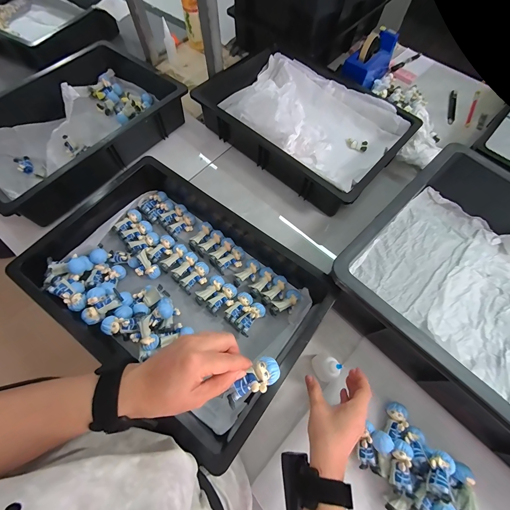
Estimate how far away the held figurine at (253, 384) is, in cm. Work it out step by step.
Opposite edges: (230, 406), (276, 361)
True span: about 6.8 cm
Span in the image = sqrt((276 - 230)^2 + (406 - 361)^2) = 64 px
Focal length: about 260 px
Depth = focal length * true span / span in the image = 260 * 6.8 / 64 = 27.6 cm
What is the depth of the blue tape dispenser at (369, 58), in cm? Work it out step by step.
Opposite edges: (397, 33), (352, 80)
True span: about 17.7 cm
Span in the image = sqrt((397 - 352)^2 + (80 - 33)^2) = 65 px
Depth = focal length * true span / span in the image = 260 * 17.7 / 65 = 70.8 cm
